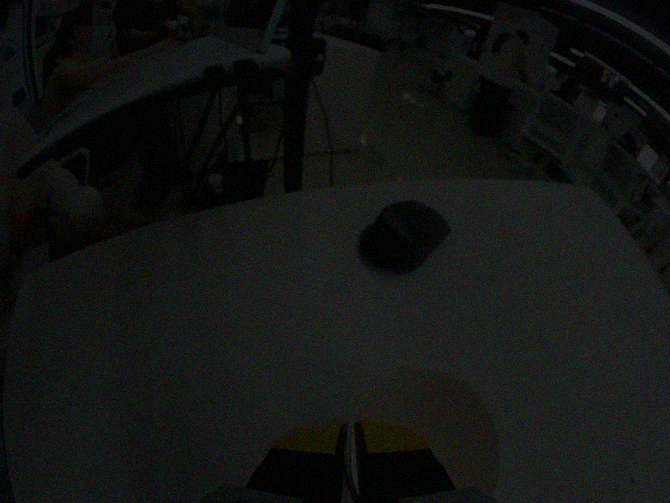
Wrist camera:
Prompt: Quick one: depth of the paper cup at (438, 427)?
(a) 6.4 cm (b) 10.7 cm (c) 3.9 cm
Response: b

